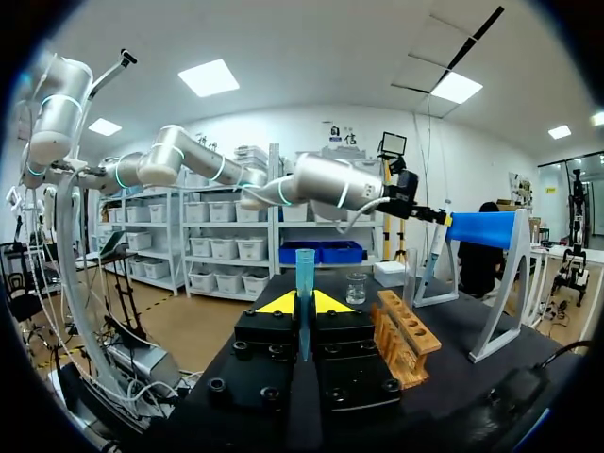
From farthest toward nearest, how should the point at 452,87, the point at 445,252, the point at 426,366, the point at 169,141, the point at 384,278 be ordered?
1. the point at 445,252
2. the point at 452,87
3. the point at 384,278
4. the point at 169,141
5. the point at 426,366

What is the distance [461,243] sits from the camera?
4.462 feet

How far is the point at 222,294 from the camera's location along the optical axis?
208.1cm

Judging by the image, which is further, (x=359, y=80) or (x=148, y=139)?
(x=148, y=139)

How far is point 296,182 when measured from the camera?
1.342 ft

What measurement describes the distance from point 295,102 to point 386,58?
1447 millimetres

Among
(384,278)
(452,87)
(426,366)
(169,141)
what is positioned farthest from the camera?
(452,87)

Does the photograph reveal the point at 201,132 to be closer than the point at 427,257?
No

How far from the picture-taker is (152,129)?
2571 millimetres

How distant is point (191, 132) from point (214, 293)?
2519 mm

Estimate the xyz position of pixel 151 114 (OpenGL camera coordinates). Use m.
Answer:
(-2.470, 1.685, -2.118)

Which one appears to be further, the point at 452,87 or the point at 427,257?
the point at 427,257

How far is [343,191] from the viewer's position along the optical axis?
39.6 centimetres

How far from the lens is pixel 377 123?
248.7 centimetres

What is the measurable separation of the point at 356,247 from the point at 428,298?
1673mm

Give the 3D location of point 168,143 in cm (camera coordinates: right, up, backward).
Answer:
(-40.9, 22.7, -45.7)

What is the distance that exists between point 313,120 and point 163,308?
3.094 m

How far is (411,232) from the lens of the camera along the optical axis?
2.464m

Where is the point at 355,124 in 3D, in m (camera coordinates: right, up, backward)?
(0.691, 1.344, -2.505)

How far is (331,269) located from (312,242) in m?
0.448

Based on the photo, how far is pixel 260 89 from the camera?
82.58 inches

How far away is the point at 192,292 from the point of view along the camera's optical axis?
6.871 ft

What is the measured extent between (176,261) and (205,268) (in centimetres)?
47.2
